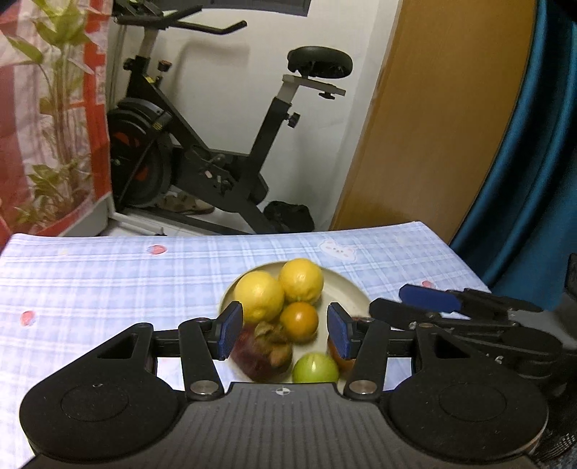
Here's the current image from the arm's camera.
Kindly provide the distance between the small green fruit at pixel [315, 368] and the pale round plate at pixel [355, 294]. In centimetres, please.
13.9 cm
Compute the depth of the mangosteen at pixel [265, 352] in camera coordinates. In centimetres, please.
21.5 cm
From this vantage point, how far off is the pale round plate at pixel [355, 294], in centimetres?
33.4 cm
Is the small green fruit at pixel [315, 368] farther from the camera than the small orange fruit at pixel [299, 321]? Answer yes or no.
no
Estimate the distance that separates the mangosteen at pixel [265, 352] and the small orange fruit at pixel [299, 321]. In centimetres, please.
5.9 cm
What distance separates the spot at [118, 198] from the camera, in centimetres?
103.9 cm
